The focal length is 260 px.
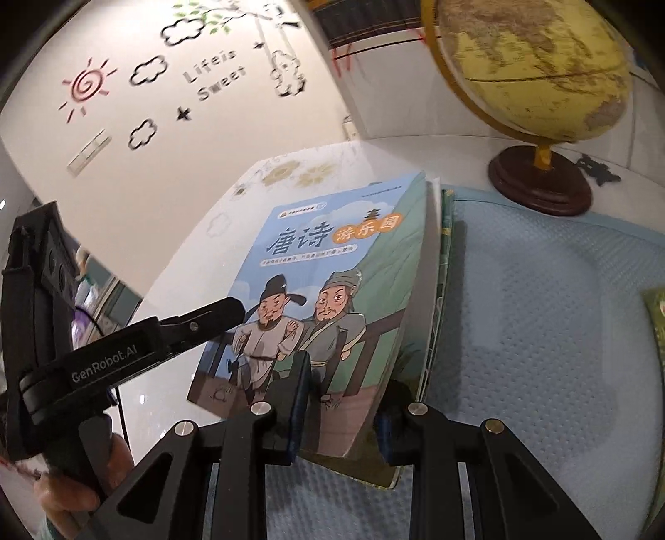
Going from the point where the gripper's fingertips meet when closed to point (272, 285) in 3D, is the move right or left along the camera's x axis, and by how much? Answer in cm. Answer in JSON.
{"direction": "left", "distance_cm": 4.7}

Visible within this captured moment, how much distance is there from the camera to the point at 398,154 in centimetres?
34.1

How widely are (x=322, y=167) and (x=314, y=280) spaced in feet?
1.054

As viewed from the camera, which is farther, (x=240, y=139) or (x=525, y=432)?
(x=240, y=139)

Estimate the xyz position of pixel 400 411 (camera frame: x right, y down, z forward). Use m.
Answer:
(0.021, 0.039, 0.077)

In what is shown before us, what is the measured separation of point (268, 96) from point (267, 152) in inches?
17.79

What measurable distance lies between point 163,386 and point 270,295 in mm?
218

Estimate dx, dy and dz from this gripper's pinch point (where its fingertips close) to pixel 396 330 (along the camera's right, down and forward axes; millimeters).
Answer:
(26, -21, -19)

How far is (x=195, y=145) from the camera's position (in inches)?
42.37

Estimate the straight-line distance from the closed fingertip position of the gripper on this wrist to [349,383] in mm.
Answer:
27

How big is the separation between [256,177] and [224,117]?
111.8cm

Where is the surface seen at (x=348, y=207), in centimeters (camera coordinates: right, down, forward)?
(1.1, -7.1, 20.0)

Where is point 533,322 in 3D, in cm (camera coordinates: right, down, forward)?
(13.5, 1.9, 13.6)

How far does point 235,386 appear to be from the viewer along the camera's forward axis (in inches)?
5.72

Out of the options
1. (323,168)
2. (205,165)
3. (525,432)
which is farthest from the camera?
(205,165)

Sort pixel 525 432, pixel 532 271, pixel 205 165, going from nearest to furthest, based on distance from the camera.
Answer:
pixel 525 432 → pixel 532 271 → pixel 205 165

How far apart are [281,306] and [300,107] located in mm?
2048

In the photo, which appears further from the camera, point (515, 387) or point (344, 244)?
point (344, 244)

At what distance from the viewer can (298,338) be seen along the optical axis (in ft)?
0.463

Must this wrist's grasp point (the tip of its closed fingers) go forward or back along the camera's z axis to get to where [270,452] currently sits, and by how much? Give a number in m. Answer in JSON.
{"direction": "back", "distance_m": 0.065}

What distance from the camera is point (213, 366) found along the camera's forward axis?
0.545ft

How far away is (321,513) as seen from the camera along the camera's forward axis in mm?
120

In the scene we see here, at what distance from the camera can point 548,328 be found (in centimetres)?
12.8

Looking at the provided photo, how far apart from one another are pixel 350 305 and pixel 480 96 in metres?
0.211

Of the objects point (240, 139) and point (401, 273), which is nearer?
point (401, 273)

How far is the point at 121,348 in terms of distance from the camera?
0.068 metres

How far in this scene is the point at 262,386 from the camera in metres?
0.135
